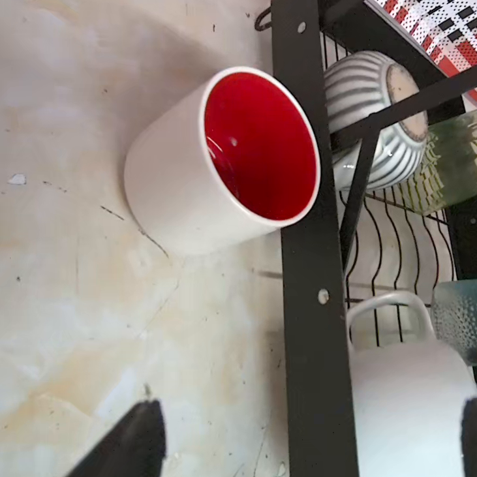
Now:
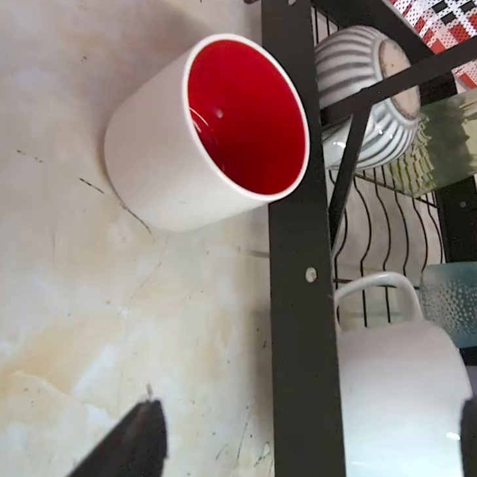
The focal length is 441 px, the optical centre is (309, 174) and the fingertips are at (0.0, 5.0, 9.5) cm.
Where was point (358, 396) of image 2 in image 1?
[372, 415]
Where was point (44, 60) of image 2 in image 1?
[68, 94]
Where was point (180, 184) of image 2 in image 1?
[196, 210]
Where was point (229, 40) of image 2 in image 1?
[243, 72]
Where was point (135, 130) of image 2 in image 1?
[153, 159]
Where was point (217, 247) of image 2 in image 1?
[232, 270]
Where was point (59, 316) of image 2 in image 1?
[82, 340]
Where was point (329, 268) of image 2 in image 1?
[341, 289]
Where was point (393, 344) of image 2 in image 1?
[405, 363]
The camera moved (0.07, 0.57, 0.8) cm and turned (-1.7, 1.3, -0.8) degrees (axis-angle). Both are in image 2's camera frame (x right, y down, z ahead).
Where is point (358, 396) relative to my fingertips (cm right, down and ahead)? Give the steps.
Match in image 1: (372, 415)
Lens distortion: small
With the camera's turn undone = (372, 415) rotated by (1.7, -1.3, 0.8) degrees = (358, 398)
Shift in y = 398 − 396 = 2 px, too small to triangulate
Estimated depth ≈ 24.1 cm
Right of the camera ≈ 2.7 cm
Down from the camera ≈ 11.4 cm
Offset = (right, down, depth) − fingertips = (2.7, 11.4, 24.1) − (0.0, 5.0, 9.5) = (2.7, 6.4, 14.6) cm
Would closing now pinch that exact spot? no
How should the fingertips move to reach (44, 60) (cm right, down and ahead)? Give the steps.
Match in image 1: (68, 94)
Lens distortion: small, but non-square pixels can throw off triangulation
Estimated depth ≈ 23.0 cm
Right of the camera ≈ -13.9 cm
Down from the camera ≈ -5.6 cm
Offset = (right, down, depth) − fingertips = (-13.9, -5.6, 23.0) − (0.0, 5.0, 9.5) = (-13.9, -10.6, 13.5) cm
Would closing now pinch that exact spot? no
